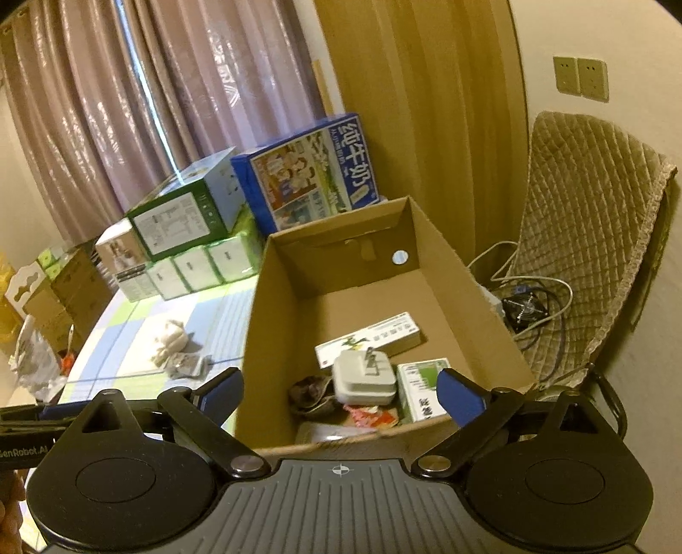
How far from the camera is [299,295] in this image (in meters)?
0.512

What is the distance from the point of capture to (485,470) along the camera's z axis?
0.050m

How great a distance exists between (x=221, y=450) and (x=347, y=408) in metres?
0.283

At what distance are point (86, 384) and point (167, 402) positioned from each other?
2.154 ft

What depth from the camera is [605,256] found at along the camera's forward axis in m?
0.474

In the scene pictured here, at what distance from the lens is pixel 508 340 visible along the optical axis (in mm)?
206

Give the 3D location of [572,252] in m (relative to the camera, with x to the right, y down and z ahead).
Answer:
(0.525, -0.065, 0.590)

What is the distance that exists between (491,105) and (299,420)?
83.1 cm

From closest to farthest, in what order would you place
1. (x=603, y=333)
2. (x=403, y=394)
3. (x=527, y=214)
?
(x=403, y=394), (x=603, y=333), (x=527, y=214)

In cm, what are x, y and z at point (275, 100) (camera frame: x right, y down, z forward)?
(-31.2, -84.9, 134.4)

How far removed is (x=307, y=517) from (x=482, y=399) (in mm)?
68

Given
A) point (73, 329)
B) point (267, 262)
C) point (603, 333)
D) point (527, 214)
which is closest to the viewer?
point (267, 262)

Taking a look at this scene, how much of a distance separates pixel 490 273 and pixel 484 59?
0.646 metres

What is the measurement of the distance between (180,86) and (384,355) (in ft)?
5.116

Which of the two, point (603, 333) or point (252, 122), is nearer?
point (603, 333)

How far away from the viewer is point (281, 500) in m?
0.045

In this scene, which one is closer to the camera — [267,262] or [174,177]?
[267,262]

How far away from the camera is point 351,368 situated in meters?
0.326

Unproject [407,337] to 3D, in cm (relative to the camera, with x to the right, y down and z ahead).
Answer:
(8.0, 7.2, 37.4)

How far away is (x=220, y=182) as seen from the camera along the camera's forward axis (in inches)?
22.94

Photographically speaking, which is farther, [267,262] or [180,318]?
[180,318]

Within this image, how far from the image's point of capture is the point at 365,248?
1.554ft

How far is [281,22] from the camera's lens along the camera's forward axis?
3.589 ft
